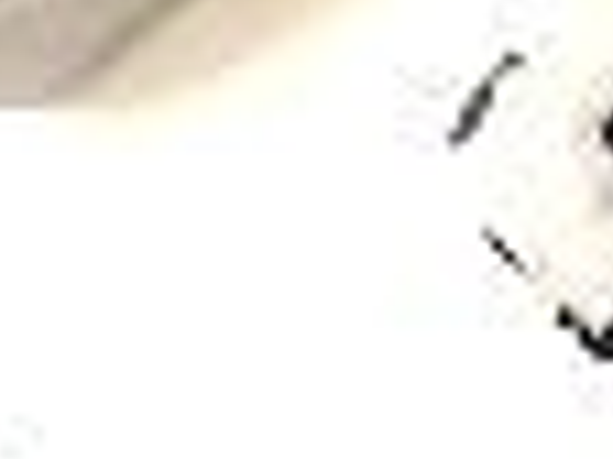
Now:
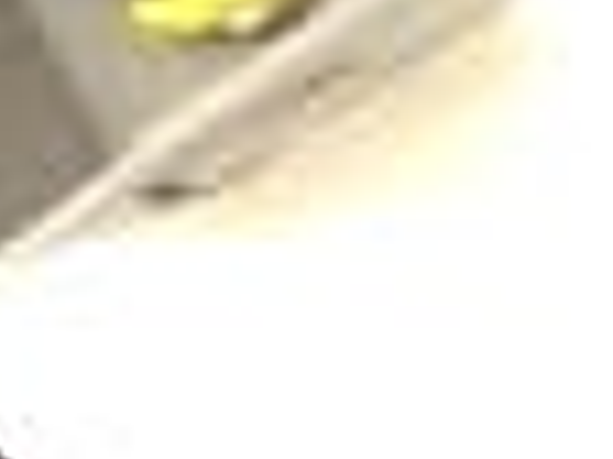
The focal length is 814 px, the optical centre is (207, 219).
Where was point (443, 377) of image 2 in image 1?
[422, 297]
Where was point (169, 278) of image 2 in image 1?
[70, 195]
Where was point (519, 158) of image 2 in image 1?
out of view
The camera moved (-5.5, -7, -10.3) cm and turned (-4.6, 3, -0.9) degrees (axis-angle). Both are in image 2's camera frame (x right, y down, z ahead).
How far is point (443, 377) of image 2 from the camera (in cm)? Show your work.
Match in image 1: (422, 297)
Lens distortion: too large to triangulate
Estimated depth ≈ 37.9 cm
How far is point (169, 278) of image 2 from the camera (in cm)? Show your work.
Match in image 1: (70, 195)
Lens distortion: small
With the camera's turn undone = (70, 195) rotated by (4.6, -3, 0.9) degrees = (26, 126)
Shift in y = 126 - 278 = -152 px
Pixels from centre = 126 - 219 = -93 px
Depth = (focal length × move down - pixels from centre × move ahead) / shift = (814 × (-7) - (-93) × (-10.3)) / (-152) = (-5698 - 957.9) / (-152) = -6655.9 / (-152) = 43.8 cm
